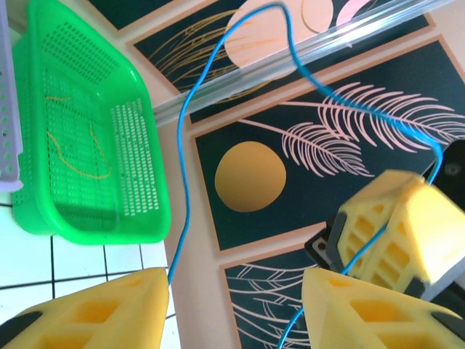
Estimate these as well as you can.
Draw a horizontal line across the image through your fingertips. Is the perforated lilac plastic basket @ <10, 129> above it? yes
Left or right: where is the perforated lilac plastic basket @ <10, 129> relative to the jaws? left
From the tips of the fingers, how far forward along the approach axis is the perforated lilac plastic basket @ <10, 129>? 23.6 cm
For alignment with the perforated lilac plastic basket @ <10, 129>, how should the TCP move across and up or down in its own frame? 24.8 cm to the left and 2.1 cm down
